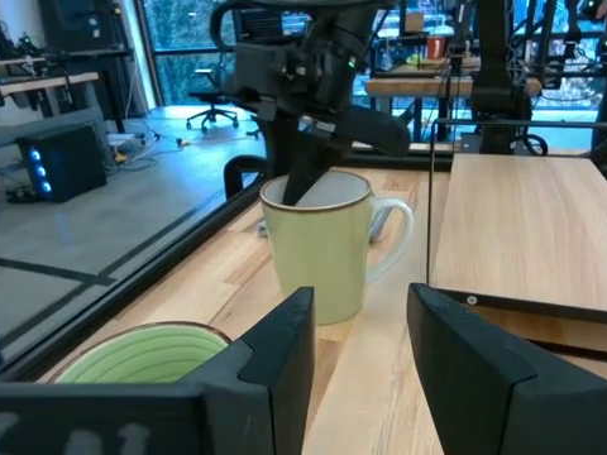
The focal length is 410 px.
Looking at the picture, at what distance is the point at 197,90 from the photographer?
5.301 metres

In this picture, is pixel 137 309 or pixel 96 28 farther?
pixel 96 28

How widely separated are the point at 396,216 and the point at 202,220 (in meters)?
0.267

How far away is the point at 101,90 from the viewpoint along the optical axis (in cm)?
430.2

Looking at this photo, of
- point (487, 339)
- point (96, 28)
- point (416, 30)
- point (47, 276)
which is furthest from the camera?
point (96, 28)

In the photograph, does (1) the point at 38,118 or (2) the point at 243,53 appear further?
(1) the point at 38,118

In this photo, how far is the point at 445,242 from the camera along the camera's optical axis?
15.67 inches

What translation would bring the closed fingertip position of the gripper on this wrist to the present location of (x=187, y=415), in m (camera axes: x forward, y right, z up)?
(-0.074, -0.025, 0.004)

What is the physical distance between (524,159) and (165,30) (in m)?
5.417

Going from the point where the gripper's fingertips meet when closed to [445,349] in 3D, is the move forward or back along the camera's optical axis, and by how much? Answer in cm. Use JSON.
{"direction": "back", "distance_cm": 3.0}

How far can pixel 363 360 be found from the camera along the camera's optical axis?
326mm

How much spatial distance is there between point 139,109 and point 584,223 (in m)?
5.500

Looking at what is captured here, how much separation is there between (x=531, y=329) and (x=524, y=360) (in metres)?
0.328

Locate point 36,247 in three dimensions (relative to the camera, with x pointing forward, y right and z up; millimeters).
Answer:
(2560, -1639, -122)

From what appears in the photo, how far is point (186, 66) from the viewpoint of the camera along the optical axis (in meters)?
5.231

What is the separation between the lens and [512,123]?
623 millimetres

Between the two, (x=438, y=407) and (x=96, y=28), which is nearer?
(x=438, y=407)

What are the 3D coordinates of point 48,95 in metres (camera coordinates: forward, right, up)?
(3.464, -2.109, 1.093)

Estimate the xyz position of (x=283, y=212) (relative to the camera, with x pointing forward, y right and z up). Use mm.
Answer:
(320, -15, 11)

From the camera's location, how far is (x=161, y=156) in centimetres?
427.7

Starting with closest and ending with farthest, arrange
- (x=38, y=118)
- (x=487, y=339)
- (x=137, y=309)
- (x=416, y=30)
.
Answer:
1. (x=487, y=339)
2. (x=137, y=309)
3. (x=416, y=30)
4. (x=38, y=118)

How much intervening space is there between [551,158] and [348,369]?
50.6 cm

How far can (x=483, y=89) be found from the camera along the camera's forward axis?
2.056ft

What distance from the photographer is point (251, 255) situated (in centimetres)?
49.9

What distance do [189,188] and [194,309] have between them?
3.061 metres

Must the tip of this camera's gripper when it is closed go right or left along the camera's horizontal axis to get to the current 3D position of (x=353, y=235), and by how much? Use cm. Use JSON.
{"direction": "right", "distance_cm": 2.5}

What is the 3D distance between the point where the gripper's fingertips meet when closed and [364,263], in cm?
25.7
